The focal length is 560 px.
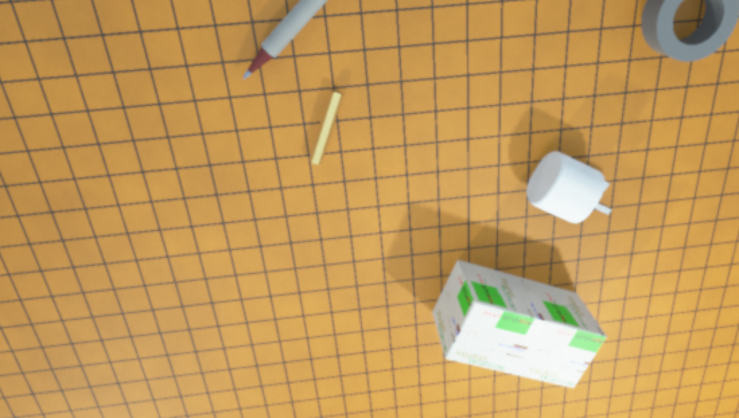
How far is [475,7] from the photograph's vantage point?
1.118 ft

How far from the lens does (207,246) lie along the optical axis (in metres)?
0.40

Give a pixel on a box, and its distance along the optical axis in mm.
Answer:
[516, 325], 380 mm

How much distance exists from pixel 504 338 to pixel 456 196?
0.10m

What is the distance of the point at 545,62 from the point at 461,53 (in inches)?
2.21

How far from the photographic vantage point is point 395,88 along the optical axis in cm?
35.9

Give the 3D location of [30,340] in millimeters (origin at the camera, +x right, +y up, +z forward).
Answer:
(-248, -97, 423)

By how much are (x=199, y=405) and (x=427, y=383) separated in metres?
0.19

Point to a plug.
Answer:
(567, 187)

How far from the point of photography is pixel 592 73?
36.3 centimetres

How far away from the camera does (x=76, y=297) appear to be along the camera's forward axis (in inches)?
16.14

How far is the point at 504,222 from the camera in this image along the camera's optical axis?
40.7cm

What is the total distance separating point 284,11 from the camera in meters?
0.34

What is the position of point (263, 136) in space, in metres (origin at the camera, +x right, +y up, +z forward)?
(-0.068, 0.047, 0.367)

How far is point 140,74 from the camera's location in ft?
1.13

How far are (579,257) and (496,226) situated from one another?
0.246 feet
